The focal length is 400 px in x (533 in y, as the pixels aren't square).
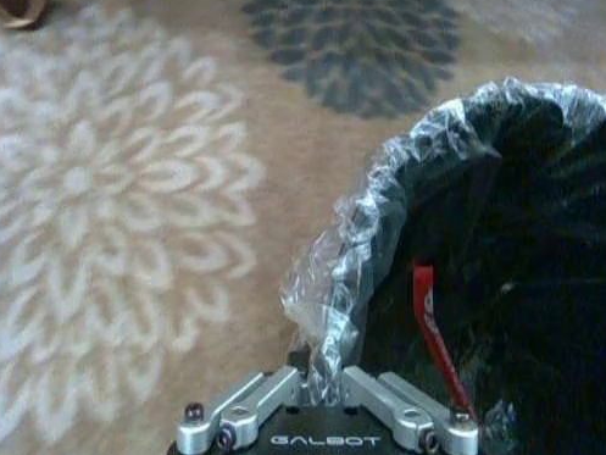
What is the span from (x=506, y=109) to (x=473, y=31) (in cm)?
56.2

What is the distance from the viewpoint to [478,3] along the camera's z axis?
0.71 metres

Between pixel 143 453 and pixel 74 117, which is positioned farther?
pixel 74 117

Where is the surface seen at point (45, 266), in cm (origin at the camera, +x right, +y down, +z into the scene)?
(-28.3, 3.2, 42.0)

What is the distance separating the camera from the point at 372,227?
0.18 m

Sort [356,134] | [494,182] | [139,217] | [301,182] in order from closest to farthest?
[494,182]
[139,217]
[301,182]
[356,134]

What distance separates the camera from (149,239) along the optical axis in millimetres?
452

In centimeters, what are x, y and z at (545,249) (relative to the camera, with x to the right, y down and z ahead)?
(15.0, 1.0, 24.6)

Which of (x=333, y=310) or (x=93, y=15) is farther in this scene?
(x=93, y=15)

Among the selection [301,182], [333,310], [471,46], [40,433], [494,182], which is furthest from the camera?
[471,46]

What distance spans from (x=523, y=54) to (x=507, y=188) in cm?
56.0

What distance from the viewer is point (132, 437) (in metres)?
0.38

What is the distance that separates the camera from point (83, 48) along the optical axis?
52.4 centimetres

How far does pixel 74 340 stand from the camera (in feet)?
1.31

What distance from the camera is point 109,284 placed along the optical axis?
42.6cm

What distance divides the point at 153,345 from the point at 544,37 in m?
0.74

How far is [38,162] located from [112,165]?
3.33 inches

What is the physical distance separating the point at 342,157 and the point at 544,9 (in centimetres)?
49.5

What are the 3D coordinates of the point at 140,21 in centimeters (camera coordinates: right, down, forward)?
(-23.5, -22.3, 55.7)

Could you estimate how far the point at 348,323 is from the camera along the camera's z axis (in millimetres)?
168

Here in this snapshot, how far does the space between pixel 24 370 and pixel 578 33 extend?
0.93 m

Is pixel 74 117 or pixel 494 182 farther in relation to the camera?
pixel 74 117

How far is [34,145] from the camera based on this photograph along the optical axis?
0.46 m
